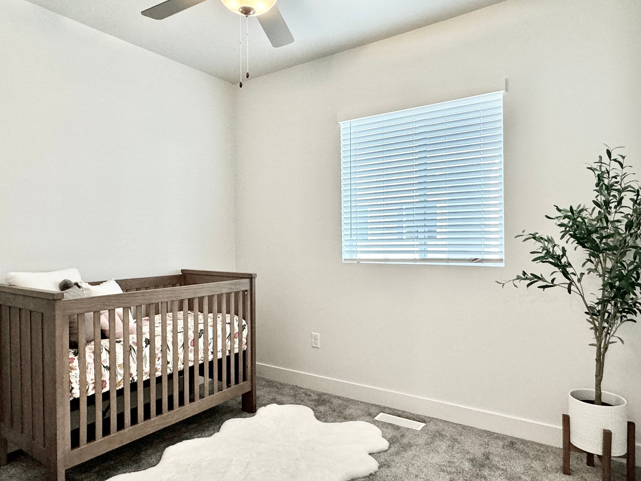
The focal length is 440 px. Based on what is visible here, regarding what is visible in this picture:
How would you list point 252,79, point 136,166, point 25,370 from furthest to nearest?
1. point 252,79
2. point 136,166
3. point 25,370

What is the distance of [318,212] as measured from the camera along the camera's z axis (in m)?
3.28

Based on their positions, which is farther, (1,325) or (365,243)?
(365,243)

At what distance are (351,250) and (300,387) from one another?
1.12 metres

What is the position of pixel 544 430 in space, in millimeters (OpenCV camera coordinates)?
(1200, 1016, 2381)

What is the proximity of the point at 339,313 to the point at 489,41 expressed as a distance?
195 centimetres

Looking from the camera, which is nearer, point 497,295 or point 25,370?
point 25,370

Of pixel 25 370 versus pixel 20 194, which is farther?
pixel 20 194

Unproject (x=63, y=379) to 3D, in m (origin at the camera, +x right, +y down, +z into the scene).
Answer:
(-1.07, 0.58, 1.79)

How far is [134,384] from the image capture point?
90.2 inches

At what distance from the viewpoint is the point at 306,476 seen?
197cm

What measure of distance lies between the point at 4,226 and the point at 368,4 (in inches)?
90.7

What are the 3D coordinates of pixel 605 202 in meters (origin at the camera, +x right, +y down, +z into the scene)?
(1.24, -0.17, 1.96)

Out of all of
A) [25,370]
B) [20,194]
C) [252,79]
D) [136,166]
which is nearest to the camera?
[25,370]

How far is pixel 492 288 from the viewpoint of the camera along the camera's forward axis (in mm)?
2565

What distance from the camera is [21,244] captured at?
231cm

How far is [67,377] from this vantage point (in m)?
1.80

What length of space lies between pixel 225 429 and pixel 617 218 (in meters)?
2.34

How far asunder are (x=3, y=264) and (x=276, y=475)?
1760 millimetres

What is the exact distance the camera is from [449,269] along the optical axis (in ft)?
8.86

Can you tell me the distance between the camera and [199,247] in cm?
342

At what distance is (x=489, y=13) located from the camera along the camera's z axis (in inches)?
101

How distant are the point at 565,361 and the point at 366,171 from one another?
5.35ft
